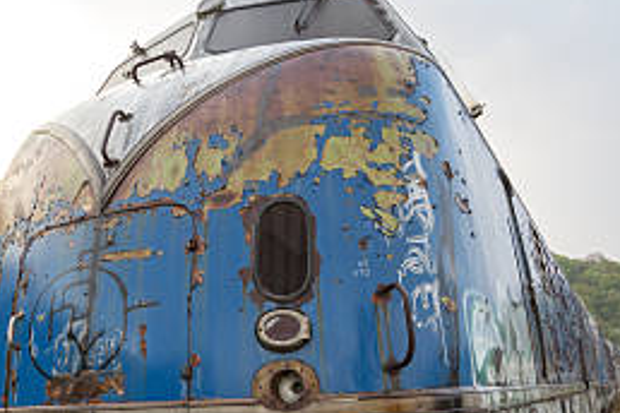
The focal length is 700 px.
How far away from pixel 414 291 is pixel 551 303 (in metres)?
4.12

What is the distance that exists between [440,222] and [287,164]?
631mm

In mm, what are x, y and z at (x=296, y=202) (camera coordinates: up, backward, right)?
(10, -2671, -60)

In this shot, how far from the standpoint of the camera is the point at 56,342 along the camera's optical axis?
282cm

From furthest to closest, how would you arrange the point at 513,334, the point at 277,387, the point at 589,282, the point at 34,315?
the point at 589,282 > the point at 513,334 > the point at 34,315 > the point at 277,387

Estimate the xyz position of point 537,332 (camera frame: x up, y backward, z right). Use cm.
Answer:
(-80, -458, 140)

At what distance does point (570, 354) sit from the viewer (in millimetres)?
7086

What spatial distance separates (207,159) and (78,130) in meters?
0.99

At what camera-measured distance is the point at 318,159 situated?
8.99ft

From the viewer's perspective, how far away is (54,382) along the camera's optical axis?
2765 mm

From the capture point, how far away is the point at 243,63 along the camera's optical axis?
10.5ft

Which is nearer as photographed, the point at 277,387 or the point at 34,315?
the point at 277,387

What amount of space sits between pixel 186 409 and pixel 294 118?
3.96 ft

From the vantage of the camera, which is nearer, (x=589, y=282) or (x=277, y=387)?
(x=277, y=387)

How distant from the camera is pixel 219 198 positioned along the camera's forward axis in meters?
2.76

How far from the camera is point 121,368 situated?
2645mm

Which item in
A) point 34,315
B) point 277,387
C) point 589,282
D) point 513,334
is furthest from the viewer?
point 589,282

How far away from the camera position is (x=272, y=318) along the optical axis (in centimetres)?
253

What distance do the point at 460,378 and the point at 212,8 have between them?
2.98 meters

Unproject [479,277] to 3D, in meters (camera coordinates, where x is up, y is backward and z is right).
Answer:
(-0.31, -3.05, 0.70)

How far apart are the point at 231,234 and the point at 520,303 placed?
207 cm

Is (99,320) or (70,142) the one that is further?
(70,142)

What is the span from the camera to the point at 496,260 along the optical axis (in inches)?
140
